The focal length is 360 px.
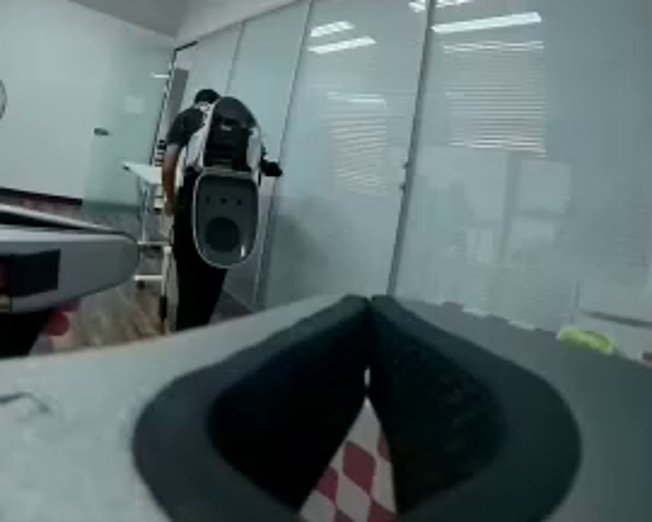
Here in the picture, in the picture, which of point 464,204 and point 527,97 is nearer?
point 527,97

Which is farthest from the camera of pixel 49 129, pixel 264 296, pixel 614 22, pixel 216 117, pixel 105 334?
pixel 49 129

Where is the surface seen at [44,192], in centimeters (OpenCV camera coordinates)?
(-347.4, -57.8, 400.6)

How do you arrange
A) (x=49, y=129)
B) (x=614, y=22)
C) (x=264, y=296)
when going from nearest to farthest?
(x=614, y=22), (x=264, y=296), (x=49, y=129)

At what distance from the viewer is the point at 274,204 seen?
8.333ft

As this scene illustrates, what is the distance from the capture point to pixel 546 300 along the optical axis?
4.302ft

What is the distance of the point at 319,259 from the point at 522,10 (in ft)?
5.654

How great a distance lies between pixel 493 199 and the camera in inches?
55.94

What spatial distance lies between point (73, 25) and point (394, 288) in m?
4.876

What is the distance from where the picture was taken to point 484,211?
4.795ft

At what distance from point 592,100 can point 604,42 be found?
0.803ft

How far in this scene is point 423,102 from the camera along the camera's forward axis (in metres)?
1.615

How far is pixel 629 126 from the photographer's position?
987 mm

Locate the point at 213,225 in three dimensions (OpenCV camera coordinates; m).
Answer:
(-0.532, -0.148, 1.744)

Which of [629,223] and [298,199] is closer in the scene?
[629,223]

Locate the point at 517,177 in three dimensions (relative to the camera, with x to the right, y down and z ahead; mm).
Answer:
(774, -296, 1331)

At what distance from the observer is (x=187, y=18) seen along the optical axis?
408.0cm

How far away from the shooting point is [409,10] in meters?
1.603

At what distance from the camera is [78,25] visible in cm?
353.4

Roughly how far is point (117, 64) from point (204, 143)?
3681mm

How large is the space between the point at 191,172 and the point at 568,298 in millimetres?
1705

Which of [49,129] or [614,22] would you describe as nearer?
[614,22]

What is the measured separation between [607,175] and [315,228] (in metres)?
1.589
